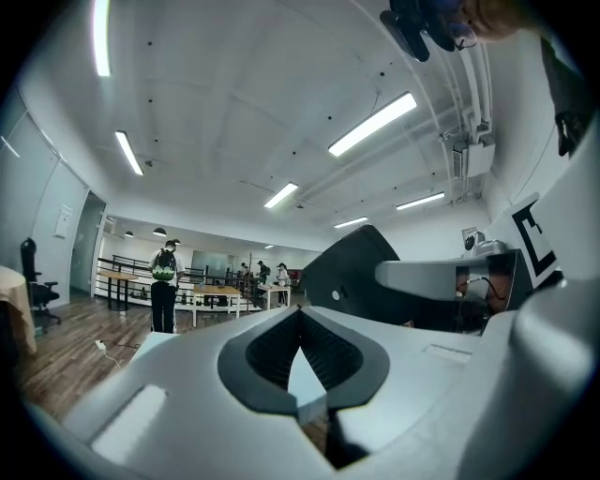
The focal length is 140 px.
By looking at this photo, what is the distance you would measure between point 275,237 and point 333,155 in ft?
10.119

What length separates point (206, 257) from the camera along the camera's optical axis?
6451 mm

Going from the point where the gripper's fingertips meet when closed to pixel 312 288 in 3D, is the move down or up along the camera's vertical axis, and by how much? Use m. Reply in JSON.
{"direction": "down", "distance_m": 0.024}

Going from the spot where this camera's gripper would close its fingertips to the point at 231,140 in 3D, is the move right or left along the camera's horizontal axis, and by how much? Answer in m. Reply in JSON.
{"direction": "left", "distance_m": 1.353}

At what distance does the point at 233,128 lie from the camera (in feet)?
6.872

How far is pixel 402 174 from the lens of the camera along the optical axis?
273.6 centimetres

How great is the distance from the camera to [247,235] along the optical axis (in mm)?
4150

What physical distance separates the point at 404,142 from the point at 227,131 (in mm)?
3321

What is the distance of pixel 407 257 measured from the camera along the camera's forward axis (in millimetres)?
4124

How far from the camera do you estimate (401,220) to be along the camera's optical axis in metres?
4.401

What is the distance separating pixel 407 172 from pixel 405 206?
2.837ft

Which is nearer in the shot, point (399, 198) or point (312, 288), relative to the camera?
point (312, 288)

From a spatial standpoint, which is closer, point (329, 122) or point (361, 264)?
point (361, 264)

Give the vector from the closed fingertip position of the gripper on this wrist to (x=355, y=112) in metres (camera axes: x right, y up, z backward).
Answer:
(0.904, 2.042, -1.625)

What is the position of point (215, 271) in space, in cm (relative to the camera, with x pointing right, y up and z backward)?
(-433.3, -178.4, -662.3)

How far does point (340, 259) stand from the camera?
16.5cm

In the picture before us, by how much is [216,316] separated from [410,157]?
18.209 feet

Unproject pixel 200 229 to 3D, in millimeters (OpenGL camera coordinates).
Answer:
(-2649, 214, -3359)

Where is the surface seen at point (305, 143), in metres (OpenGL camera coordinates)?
(0.126, 1.819, -2.461)

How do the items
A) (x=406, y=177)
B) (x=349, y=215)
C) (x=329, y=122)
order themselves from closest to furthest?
(x=329, y=122), (x=406, y=177), (x=349, y=215)

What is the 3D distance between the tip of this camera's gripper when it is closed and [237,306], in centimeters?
318.7

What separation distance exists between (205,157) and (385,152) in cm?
390.1

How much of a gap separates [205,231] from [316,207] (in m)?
3.430

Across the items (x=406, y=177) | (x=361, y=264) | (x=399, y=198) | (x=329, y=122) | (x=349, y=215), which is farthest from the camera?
(x=349, y=215)

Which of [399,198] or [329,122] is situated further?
[399,198]

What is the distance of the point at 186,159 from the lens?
102.91 inches

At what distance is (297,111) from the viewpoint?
5.992 feet
